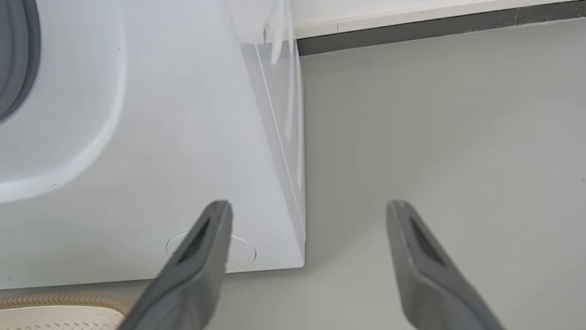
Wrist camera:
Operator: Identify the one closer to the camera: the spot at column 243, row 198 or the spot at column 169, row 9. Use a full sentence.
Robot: In the depth comparison of the spot at column 243, row 198 and the spot at column 169, row 9, the closer one is the spot at column 169, row 9.
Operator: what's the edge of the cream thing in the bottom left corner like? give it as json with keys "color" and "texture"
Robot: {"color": "tan", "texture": "braided or ridged"}
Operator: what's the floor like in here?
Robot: it's a plain, smooth grey-green floor.
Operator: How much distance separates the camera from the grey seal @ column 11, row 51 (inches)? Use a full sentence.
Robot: Judging by eye, the grey seal @ column 11, row 51 is 12.5 inches from the camera.
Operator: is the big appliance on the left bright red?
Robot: no, it's white
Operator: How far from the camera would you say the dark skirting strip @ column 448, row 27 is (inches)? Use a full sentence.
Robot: The distance from the camera to the dark skirting strip @ column 448, row 27 is 35.6 inches.
